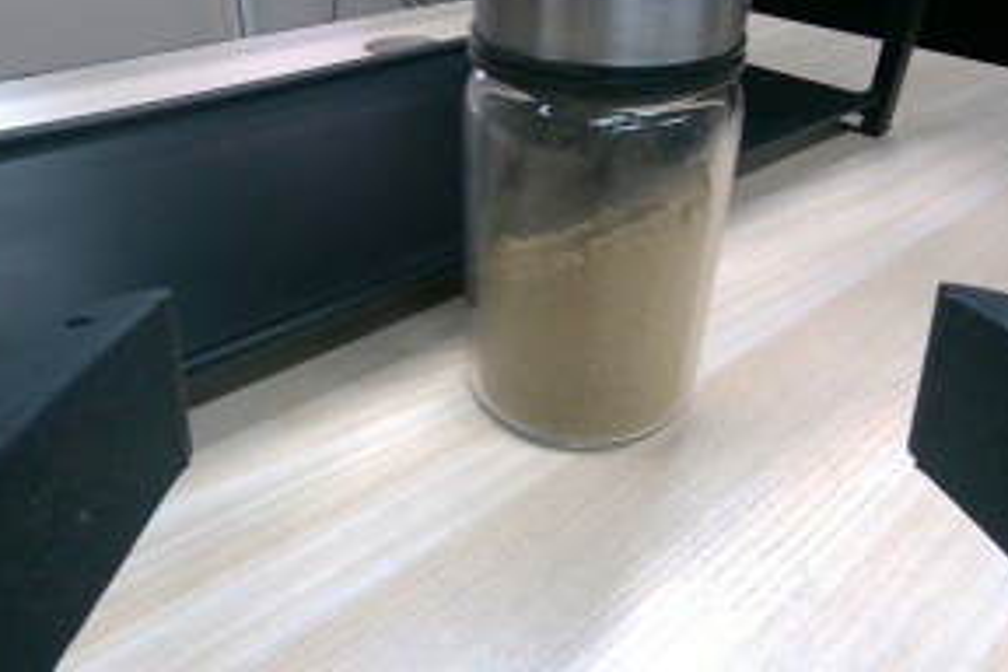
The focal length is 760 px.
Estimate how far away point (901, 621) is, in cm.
18.1
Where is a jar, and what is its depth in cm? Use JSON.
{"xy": [607, 29], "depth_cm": 16.8}
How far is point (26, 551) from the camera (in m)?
0.063
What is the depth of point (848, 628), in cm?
17.9
